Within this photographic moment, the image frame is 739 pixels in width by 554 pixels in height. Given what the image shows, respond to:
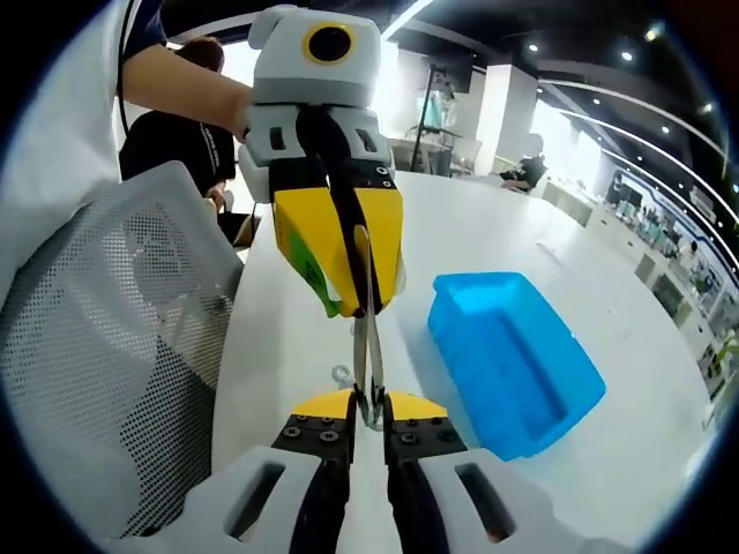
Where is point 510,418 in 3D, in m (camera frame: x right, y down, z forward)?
(0.088, 0.086, 0.118)

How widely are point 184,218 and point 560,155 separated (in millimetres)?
5320

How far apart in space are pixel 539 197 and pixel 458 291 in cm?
316.3

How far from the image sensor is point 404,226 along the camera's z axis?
0.409m

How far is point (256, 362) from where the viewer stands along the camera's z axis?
0.179 metres

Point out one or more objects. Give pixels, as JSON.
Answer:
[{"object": "mesh chair", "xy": [103, 369]}]

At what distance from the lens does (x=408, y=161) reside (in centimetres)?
216.6

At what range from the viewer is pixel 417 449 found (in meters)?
0.065

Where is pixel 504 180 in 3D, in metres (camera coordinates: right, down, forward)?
(1.198, -0.924, 1.839)

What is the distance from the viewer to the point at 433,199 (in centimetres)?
55.7

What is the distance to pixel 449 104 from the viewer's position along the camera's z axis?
155.2 centimetres

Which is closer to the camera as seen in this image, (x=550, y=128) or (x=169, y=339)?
(x=169, y=339)

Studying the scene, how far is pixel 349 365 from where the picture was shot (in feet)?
0.629

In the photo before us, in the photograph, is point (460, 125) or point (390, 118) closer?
point (390, 118)

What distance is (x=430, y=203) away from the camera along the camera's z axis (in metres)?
0.526

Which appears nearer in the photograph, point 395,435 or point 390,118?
point 395,435

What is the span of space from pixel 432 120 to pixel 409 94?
1832 mm

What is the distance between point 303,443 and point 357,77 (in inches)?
7.06
